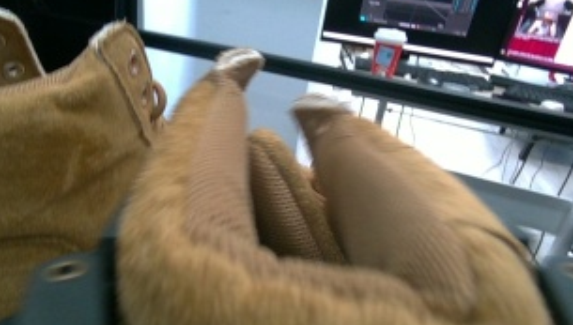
Q: Tell me the distance from the camera to the spot at pixel x=425, y=53. (in feet)
A: 4.7
Q: Distance from camera to the spot at pixel x=164, y=21: does it exceed 10 feet? Reply YES or NO.
A: NO
Q: How much farther than the spot at pixel x=530, y=109 is the spot at pixel x=438, y=12 from the camera? (in feet)
A: 1.8
Q: how far away is the spot at pixel x=387, y=19 from the camera in this shot
(in feet)
A: 4.6
